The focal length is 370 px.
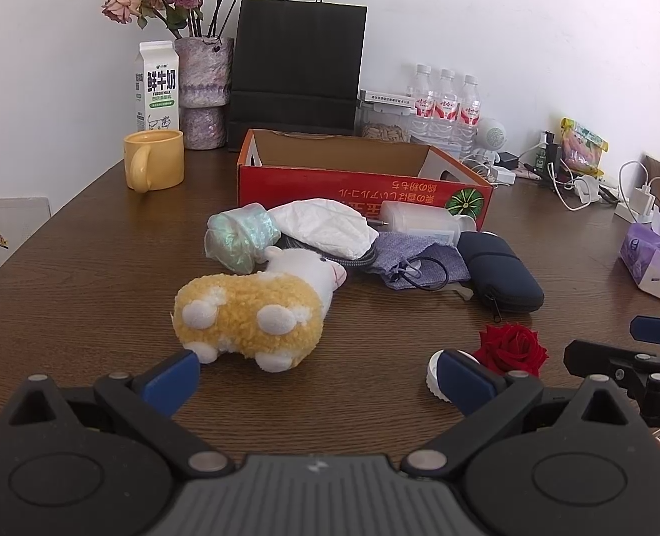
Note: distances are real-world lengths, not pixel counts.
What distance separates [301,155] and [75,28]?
2.258 ft

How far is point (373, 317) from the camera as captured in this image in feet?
1.03

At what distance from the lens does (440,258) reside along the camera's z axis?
0.37 metres

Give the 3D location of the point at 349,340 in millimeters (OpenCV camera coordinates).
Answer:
(15, 56, 284)

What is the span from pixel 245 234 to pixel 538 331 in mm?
289

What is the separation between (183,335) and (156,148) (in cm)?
35.9

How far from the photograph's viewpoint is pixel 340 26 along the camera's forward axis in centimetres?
62.3

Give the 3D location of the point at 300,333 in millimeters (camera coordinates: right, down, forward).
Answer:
(-18, 40, 227)

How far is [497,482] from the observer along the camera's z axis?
0.169 feet

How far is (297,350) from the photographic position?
0.758 ft

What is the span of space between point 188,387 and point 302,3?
29.12 inches

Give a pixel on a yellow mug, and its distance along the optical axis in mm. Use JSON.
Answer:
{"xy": [153, 159], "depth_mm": 481}

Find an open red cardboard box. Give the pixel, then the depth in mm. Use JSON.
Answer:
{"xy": [361, 182], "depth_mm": 429}

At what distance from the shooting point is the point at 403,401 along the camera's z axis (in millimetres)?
238

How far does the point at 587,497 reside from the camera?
42 mm

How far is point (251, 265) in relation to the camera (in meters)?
0.33

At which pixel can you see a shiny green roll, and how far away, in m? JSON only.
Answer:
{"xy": [241, 237], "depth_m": 0.317}

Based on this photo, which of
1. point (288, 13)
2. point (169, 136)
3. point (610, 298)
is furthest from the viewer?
point (288, 13)

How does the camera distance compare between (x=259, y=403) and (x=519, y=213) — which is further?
(x=519, y=213)

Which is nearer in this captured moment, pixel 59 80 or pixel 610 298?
pixel 610 298
